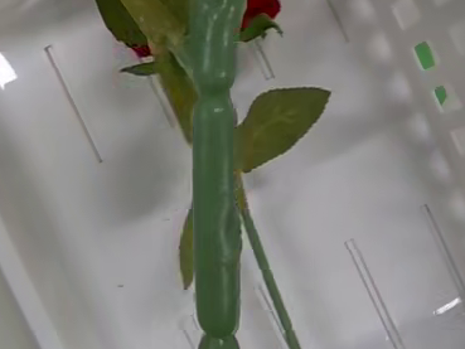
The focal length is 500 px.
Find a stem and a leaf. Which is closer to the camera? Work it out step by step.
Stem: pixel (287, 329), depth ≈ 28.7 cm
Leaf: pixel (270, 125), depth ≈ 23.6 cm
Depths: 23.6 < 28.7
Closer: leaf
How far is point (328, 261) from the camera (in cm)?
28.6
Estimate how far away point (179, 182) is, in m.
0.288
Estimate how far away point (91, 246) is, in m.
0.292
